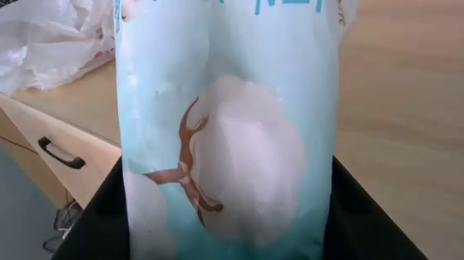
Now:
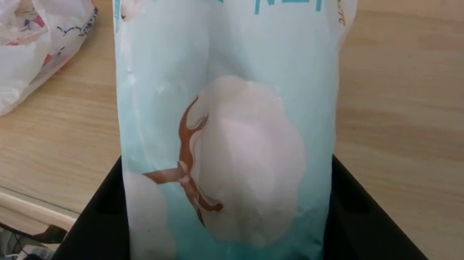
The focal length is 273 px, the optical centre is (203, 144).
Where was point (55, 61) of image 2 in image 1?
[105, 56]
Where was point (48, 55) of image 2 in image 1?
[100, 52]
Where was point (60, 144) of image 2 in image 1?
[90, 100]
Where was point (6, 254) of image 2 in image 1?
[59, 228]
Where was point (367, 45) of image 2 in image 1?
hidden
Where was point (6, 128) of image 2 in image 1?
[66, 90]
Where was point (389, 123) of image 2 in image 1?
hidden
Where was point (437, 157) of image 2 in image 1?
hidden
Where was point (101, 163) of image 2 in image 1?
[106, 109]
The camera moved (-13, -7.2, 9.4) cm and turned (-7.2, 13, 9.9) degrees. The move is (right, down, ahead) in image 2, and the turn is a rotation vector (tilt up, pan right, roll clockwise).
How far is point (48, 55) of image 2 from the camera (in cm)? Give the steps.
In image 1: (100, 52)
Lens distortion: small
Corrected for the turn = (100, 52) rotated by (7.2, -13, -9.9) degrees = (-8, 25)
Parallax in x = -8 - 48 = -56 px
Pixels from centre = -8 - 203 = -211 px
Depth = (focal length * move right - pixels from centre * move ahead) / parallax = (273 * (-13) - (-211) * 9.4) / (-56) = (-3549 - (-1983.4)) / (-56) = -1565.6 / (-56) = 28.0 cm
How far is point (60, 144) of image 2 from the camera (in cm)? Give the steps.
In image 1: (90, 100)
Lens distortion: small
Corrected for the turn = (90, 100) rotated by (7.2, -13, -9.9) degrees = (-6, 85)
Parallax in x = -6 - 60 = -66 px
Pixels from centre = -6 - 203 = -209 px
Depth = (focal length * move right - pixels from centre * move ahead) / parallax = (273 * (-13) - (-209) * 9.4) / (-66) = (-3549 - (-1964.6)) / (-66) = -1584.4 / (-66) = 24.0 cm
